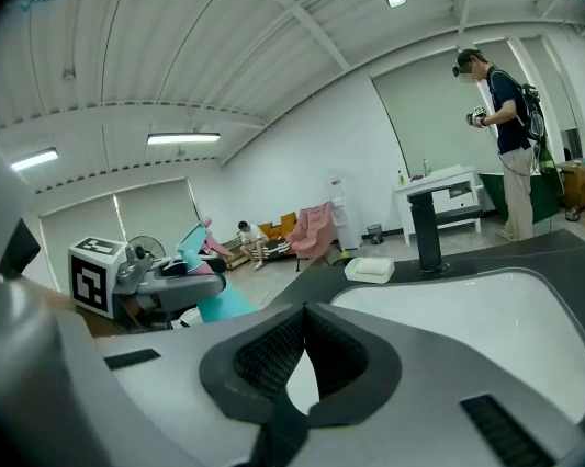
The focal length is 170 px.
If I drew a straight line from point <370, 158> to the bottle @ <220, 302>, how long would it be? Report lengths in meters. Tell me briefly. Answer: About 2.74 m apart.
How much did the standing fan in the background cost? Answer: Can't tell from the photo.
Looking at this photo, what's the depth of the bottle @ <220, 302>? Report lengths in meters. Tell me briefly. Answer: Maybe 0.20 m.
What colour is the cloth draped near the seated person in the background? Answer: The draped cloth is pink.
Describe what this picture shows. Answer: A wide-angle view over a grey gripper shows a white-walled room with a dark-topped surface holding a white tray, a person standing in a headset and backpack on the right, and another person sitting in the background.
